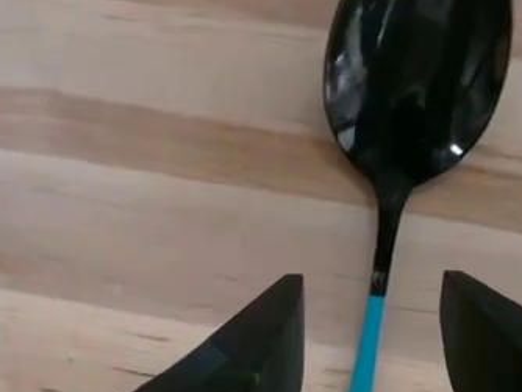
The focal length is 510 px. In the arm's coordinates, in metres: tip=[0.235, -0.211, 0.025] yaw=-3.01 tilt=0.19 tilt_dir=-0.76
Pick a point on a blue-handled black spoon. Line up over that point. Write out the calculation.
Blue-handled black spoon: at (411, 64)
Spot straight below the gripper: (373, 250)
Gap right in the picture ≈ 0.008 m
Gap up in the picture ≈ 0.048 m
Picture right, in the arm's axes = (cos(yaw), sin(yaw)) = (cos(-3.01), sin(-3.01)) = (-0.991, -0.131)
Picture up, in the arm's axes = (-sin(yaw), cos(yaw)) = (0.131, -0.991)
Move = gap right × picture right + gap up × picture up = 0.008 × (-0.991, -0.131) + 0.048 × (0.131, -0.991) = (-0.002, -0.049) m
Target = tip + move = (0.235, -0.211) + (-0.002, -0.049) = (0.233, -0.260) m
Distance to move = √((-0.002)² + (-0.049)²) = 0.049 m
Lined up to begin with (within 0.02 m)? 0.049 ≥ 0.02, so no
